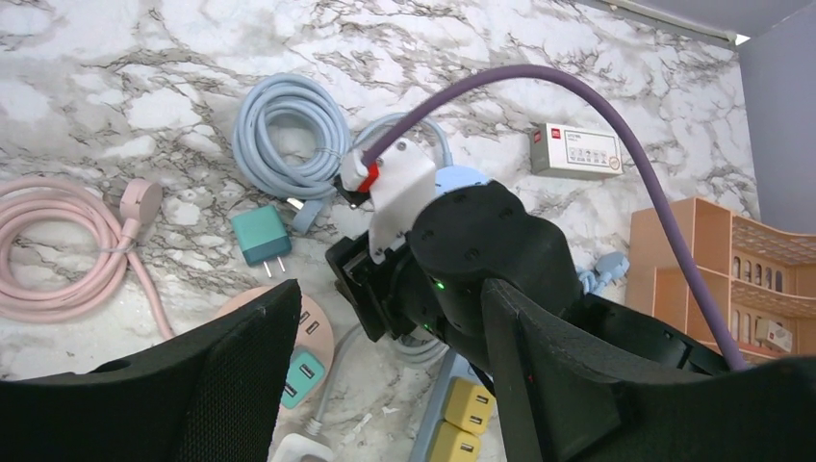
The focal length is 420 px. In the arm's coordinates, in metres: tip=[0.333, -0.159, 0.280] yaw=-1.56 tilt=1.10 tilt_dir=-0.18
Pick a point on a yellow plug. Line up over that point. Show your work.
Yellow plug: pixel (469, 409)
Spot straight below the gripper: (303, 305)
Offset right in the image ≈ 0.136 m
Offset up in the image ≈ -0.090 m
Image right, in the arm's axes = (cos(yaw), sin(yaw)) = (cos(-1.56), sin(-1.56)) = (0.011, -1.000)
Image up, in the arm's axes = (-sin(yaw), cos(yaw)) = (1.000, 0.011)
Move = offset right × image right + offset up × image up = 0.136 × (0.011, -1.000) + (-0.090) × (1.000, 0.011) = (-0.089, -0.137) m
Goal = tip + move = (0.333, -0.159) + (-0.089, -0.137) = (0.244, -0.296) m
Length of the move = √((-0.089)² + (-0.137)²) = 0.163 m
Lined up before moving (within 0.02 m)? 0.163 ≥ 0.02, so no
